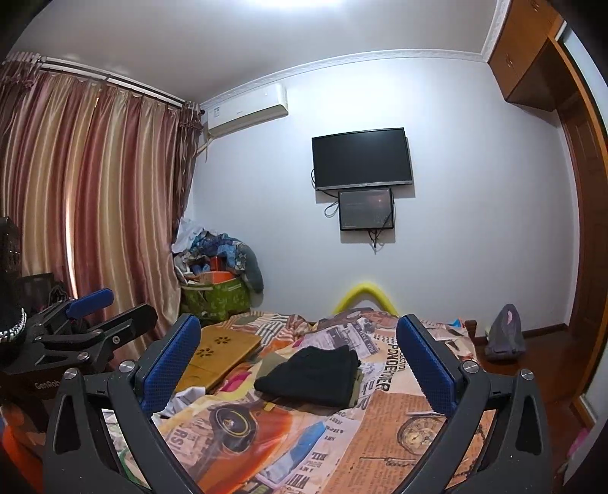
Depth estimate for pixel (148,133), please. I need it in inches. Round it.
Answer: It's roughly 65 inches from the lens.
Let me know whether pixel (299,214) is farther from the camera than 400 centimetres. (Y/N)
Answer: N.
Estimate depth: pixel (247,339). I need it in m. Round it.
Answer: It's about 1.04 metres away.
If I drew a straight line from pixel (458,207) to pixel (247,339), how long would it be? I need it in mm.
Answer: approx 1634 millimetres
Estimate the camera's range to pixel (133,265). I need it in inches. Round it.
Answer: 60 inches or so.
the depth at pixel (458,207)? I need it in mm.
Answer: Its depth is about 1406 millimetres.
